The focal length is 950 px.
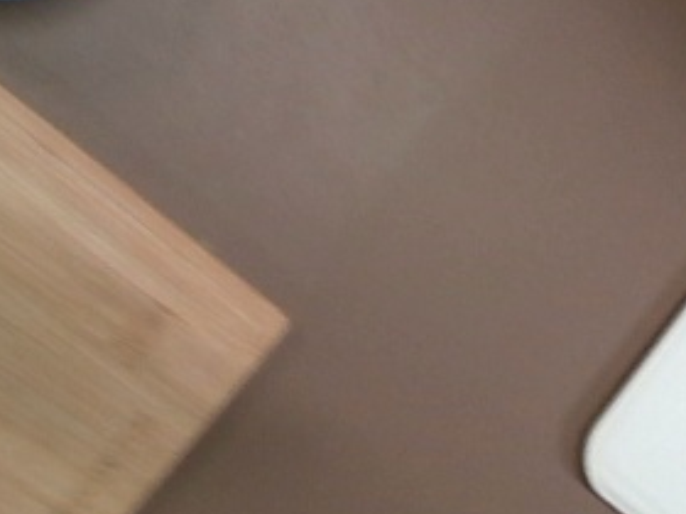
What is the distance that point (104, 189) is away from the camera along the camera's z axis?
0.493 m

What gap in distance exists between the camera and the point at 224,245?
1.717ft

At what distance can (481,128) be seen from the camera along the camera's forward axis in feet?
1.781

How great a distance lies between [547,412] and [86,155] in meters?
0.306

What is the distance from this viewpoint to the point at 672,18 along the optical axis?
55.7cm

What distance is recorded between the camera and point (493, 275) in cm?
55.9

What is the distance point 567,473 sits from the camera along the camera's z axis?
1.938 feet

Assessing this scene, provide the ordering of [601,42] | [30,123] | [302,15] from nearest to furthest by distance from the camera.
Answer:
[30,123]
[302,15]
[601,42]

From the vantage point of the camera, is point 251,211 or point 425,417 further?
point 425,417

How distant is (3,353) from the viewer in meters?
0.496

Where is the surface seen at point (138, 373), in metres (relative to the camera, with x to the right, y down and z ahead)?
(-0.104, 0.059, 0.511)

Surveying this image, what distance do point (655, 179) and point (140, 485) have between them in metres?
0.346

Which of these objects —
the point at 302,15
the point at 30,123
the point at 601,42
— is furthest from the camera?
the point at 601,42

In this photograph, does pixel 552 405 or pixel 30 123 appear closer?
pixel 30 123

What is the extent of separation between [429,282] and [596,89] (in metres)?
0.154

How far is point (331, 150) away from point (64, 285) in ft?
0.505

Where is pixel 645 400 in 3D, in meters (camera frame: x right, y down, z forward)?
(0.193, 0.091, 0.593)

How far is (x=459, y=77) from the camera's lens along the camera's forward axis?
53.5 cm

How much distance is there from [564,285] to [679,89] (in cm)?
14.2

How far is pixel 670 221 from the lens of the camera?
1.900 feet

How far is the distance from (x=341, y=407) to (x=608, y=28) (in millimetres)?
274

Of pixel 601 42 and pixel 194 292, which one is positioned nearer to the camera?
pixel 194 292

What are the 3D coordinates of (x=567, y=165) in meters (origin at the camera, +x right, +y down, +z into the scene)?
(0.135, -0.055, 0.558)
